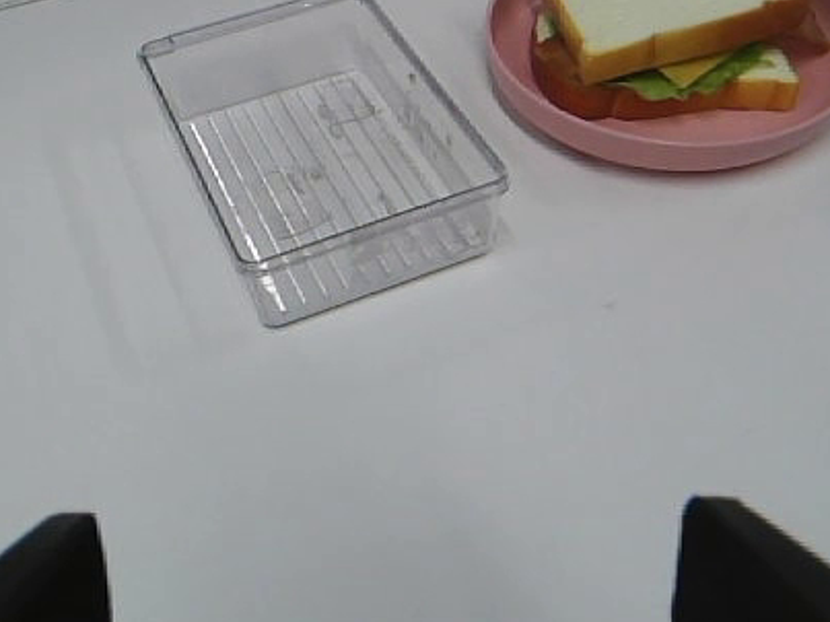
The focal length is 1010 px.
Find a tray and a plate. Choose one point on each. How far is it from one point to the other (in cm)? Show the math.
Tray: pixel (349, 180), depth ≈ 54.5 cm
Plate: pixel (719, 139), depth ≈ 54.4 cm
Gap across the image ≈ 19.9 cm
Depth gap = 54.5 - 54.4 = 0.1 cm
Distance = sqrt(gap across the image^2 + depth gap^2) = sqrt(19.9^2 + 0.1^2) = 19.9 cm
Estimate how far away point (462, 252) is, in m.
0.496
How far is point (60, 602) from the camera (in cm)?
10.2
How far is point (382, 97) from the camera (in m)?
0.591
